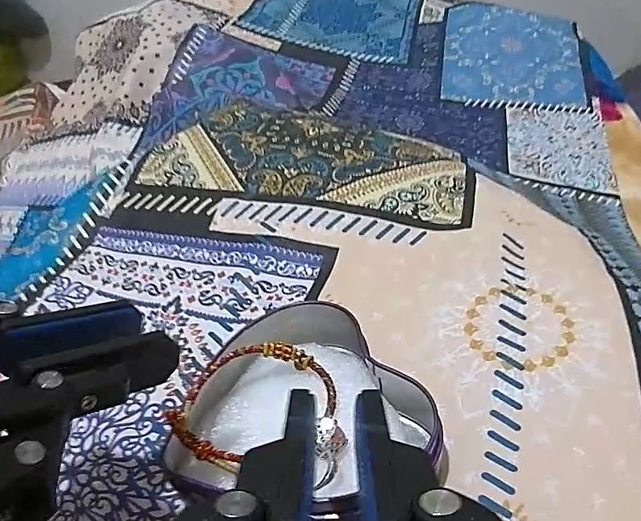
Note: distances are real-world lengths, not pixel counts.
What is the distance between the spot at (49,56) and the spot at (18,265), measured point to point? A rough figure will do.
About 163 cm apart.

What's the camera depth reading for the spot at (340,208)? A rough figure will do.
Estimated at 30 cm.

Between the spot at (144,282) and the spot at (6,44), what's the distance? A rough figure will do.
Around 170 cm.

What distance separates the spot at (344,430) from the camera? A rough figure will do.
Maybe 18 cm.

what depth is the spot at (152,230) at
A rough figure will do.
About 32 cm from the camera.

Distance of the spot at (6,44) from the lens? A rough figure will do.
The spot at (6,44) sits about 140 cm away.

